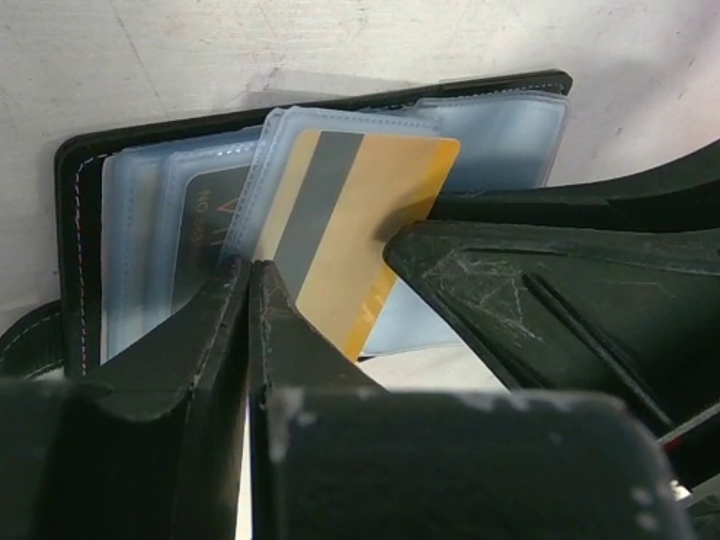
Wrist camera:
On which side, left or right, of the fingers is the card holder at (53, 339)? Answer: Left.
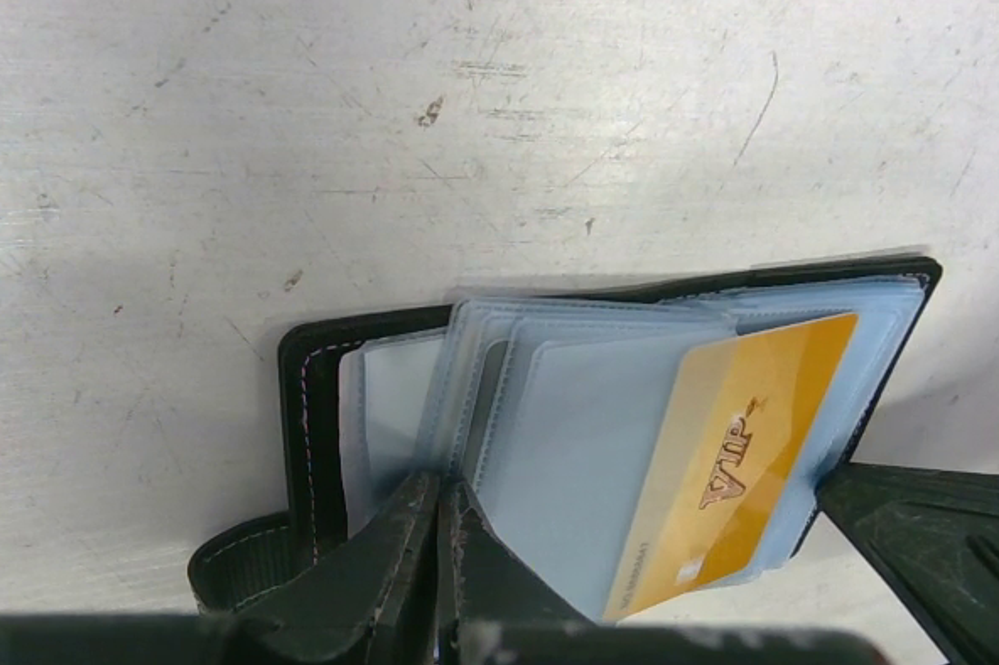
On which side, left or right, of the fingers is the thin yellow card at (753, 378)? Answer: Right.
